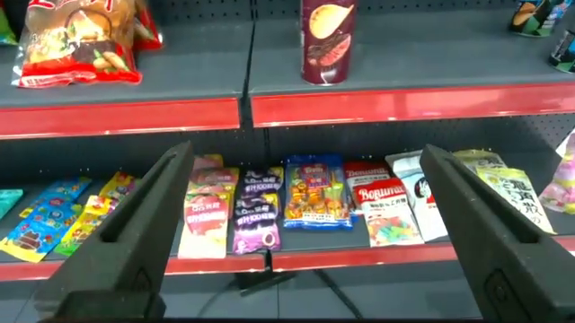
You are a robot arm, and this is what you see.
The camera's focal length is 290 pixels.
What's the camera depth reading for the spot at pixel [199, 19]? -> Roughly 598 mm from the viewpoint.
Say the depth of the spot at pixel [13, 199]. -> I'd say 796 mm.
Report the depth value at the spot at pixel [527, 152]. -> About 903 mm.
Tell me how far into the scene the spot at pixel [123, 272] sits, measured from the camera. -> Approximately 69 mm.
